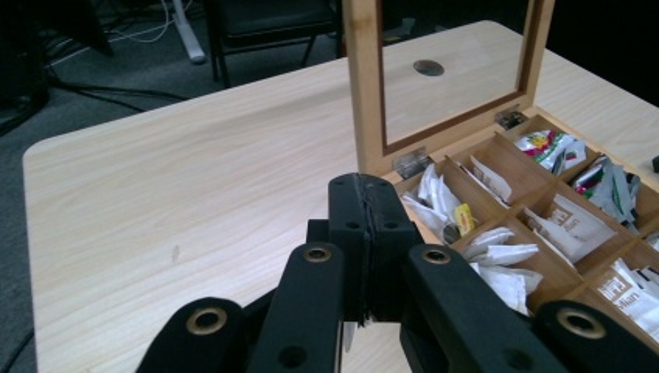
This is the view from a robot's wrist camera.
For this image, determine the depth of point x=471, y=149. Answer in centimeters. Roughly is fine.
32 cm
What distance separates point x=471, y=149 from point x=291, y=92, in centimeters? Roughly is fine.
27 cm
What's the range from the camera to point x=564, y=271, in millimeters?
242 mm
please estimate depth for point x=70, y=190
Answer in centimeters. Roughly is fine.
35 cm
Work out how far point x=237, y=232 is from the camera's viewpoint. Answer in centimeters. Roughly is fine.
33 cm
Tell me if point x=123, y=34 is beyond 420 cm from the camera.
nope
